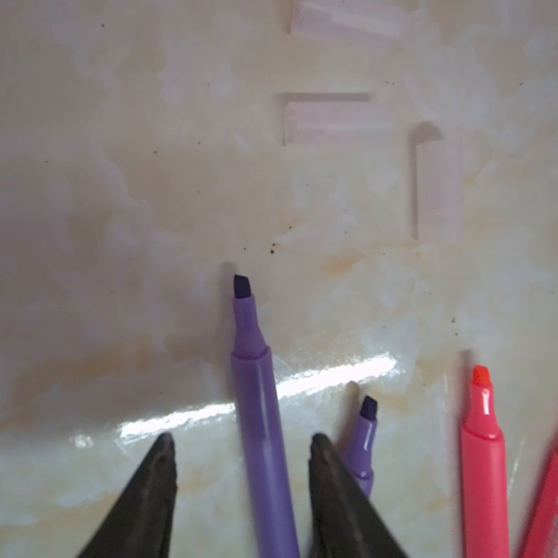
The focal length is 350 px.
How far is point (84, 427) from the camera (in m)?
0.126
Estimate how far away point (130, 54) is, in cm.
11.9
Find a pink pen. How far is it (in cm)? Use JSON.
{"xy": [482, 440], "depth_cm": 14.1}
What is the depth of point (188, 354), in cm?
13.0
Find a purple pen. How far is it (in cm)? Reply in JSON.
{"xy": [251, 361], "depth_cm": 12.3}
